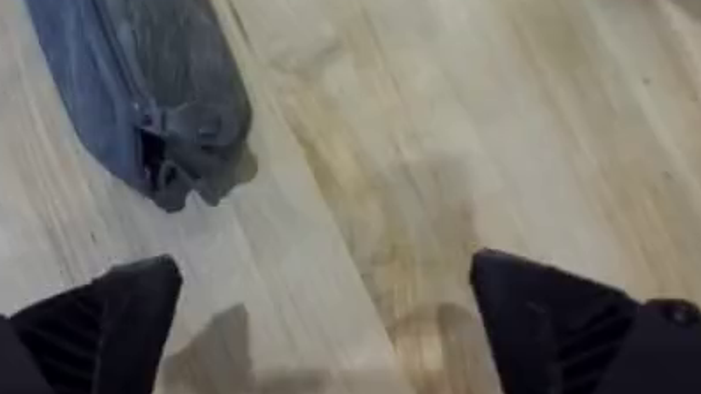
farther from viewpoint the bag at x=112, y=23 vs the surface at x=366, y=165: surface at x=366, y=165
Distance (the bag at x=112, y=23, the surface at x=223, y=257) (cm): 12.6
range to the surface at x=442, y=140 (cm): 35.0
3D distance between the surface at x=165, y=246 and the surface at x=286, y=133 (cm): 8.6
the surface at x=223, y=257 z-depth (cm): 32.5
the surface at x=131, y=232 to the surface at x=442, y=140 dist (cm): 16.9
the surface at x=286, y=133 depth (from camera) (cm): 34.1
